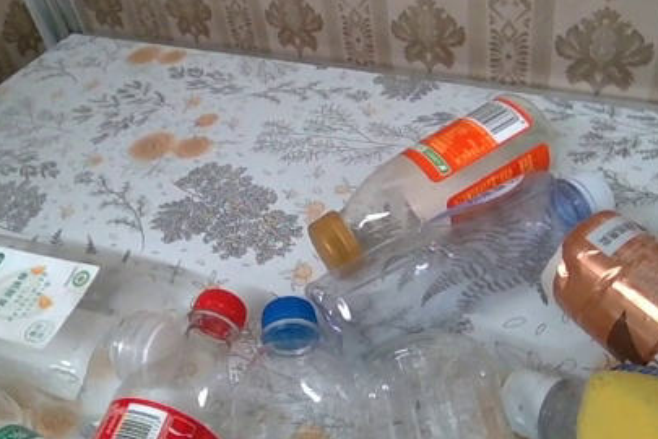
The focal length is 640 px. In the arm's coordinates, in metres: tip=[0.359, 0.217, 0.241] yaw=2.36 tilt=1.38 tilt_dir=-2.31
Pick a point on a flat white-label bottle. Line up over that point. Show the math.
Flat white-label bottle: at (23, 304)
Spot straight below the gripper: below the image
Error right in the image ≈ -0.177 m
Error up in the image ≈ 0.199 m
Image right, in the arm's axes = (cos(yaw), sin(yaw)) = (cos(2.36), sin(2.36)) = (-0.710, 0.704)
Image up, in the arm's axes = (-sin(yaw), cos(yaw)) = (-0.704, -0.710)
Move = error right × image right + error up × image up = -0.177 × (-0.710, 0.704) + 0.199 × (-0.704, -0.710) = (-0.014, -0.266) m
Goal = tip + move = (0.359, 0.217) + (-0.014, -0.266) = (0.345, -0.049) m
Length of the move = √((-0.014)² + (-0.266)²) = 0.266 m
Lined up to begin with (within 0.02 m)? 0.266 ≥ 0.02, so no
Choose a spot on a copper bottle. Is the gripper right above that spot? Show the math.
Copper bottle: at (642, 304)
Spot straight below the gripper: below the image
Error right in the image ≈ 0.138 m
Error up in the image ≈ 0.132 m
Image right, in the arm's axes = (cos(yaw), sin(yaw)) = (cos(2.36), sin(2.36)) = (-0.710, 0.704)
Image up, in the arm's axes = (-sin(yaw), cos(yaw)) = (-0.704, -0.710)
Move = error right × image right + error up × image up = 0.138 × (-0.710, 0.704) + 0.132 × (-0.704, -0.710) = (-0.191, 0.003) m
Goal = tip + move = (0.359, 0.217) + (-0.191, 0.003) = (0.168, 0.220) m
Length of the move = √((-0.191)² + 0.003²) = 0.191 m
Lined up (within 0.02 m)? 0.191 ≥ 0.02, so no
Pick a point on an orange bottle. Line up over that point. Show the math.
Orange bottle: at (447, 174)
Spot straight below the gripper: below the image
Error right in the image ≈ 0.079 m
Error up in the image ≈ 0.241 m
Image right, in the arm's axes = (cos(yaw), sin(yaw)) = (cos(2.36), sin(2.36)) = (-0.710, 0.704)
Image up, in the arm's axes = (-sin(yaw), cos(yaw)) = (-0.704, -0.710)
Move = error right × image right + error up × image up = 0.079 × (-0.710, 0.704) + 0.241 × (-0.704, -0.710) = (-0.226, -0.115) m
Goal = tip + move = (0.359, 0.217) + (-0.226, -0.115) = (0.133, 0.102) m
Length of the move = √((-0.226)² + (-0.115)²) = 0.254 m
Lined up to begin with (within 0.02 m)? 0.254 ≥ 0.02, so no
